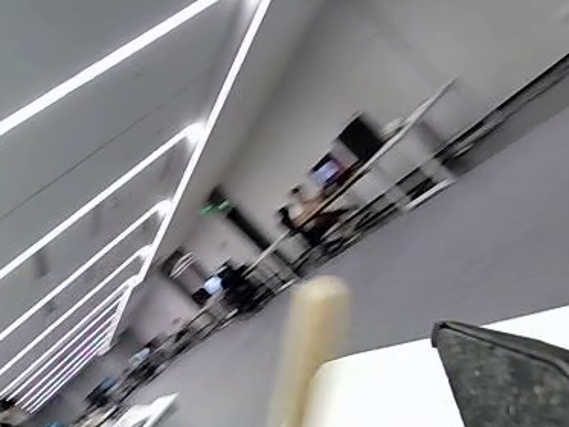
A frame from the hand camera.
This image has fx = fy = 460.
Could you tell me how far apart the spot at (481, 389) and the spot at (556, 403) really are? [centimetres] Return JSON.
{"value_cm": 1.7}
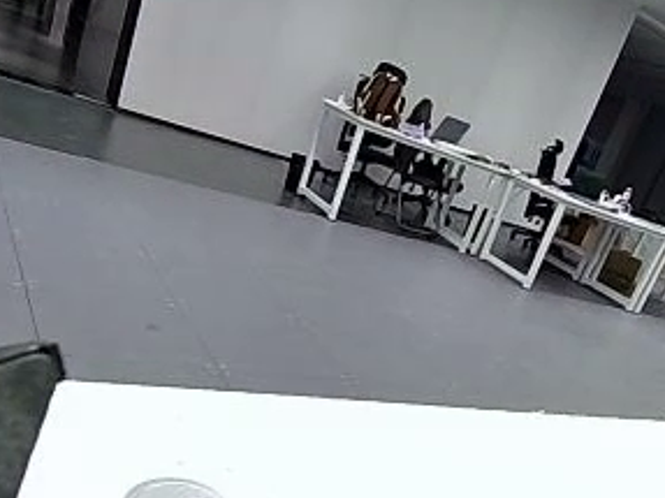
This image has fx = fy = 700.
Could you tell me how far apart the spot at (295, 471) and the spot at (221, 494) really are? [centimetres] Return JSON.
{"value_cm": 5.9}
